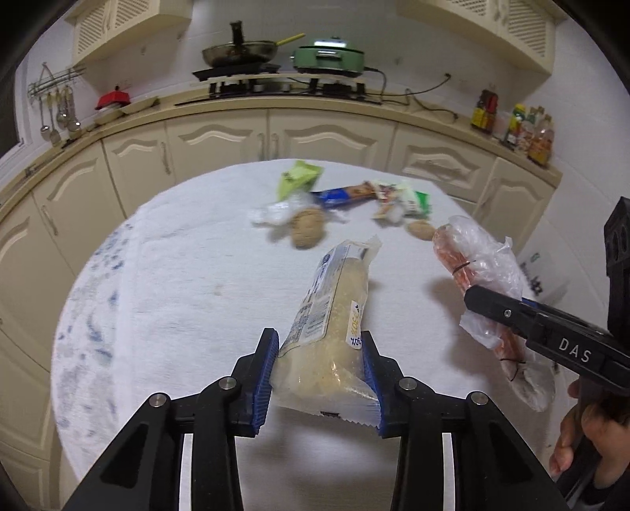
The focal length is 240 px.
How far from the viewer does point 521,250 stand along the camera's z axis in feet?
2.900

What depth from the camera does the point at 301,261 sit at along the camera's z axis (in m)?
0.252

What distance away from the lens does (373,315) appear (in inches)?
8.40

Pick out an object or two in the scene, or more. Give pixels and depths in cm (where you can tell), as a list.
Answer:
- white table (177,275): 23.2 cm
- clear food packet (335,315)
- green cooker (329,55)
- blue biscuit wrapper (347,195): 31.8 cm
- green wrapper (297,177)
- green-white wrapper (402,201)

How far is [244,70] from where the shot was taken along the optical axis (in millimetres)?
615

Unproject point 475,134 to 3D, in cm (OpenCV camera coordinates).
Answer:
(56.3, -48.3, 63.8)

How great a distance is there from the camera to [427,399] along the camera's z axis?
6.6 centimetres

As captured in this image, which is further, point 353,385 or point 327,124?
point 327,124

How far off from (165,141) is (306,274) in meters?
0.858

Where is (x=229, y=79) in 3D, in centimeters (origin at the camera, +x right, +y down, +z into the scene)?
(-29.3, -67.2, 63.8)

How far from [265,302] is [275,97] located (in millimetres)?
695

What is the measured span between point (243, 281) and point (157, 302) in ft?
0.300

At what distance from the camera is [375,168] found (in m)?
0.753

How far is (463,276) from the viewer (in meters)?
0.158

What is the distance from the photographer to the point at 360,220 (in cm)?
30.3

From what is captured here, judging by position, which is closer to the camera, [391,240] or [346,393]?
[346,393]

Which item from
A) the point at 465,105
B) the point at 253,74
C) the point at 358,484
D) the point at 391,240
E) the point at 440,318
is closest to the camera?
the point at 358,484

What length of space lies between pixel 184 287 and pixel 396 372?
0.692 ft
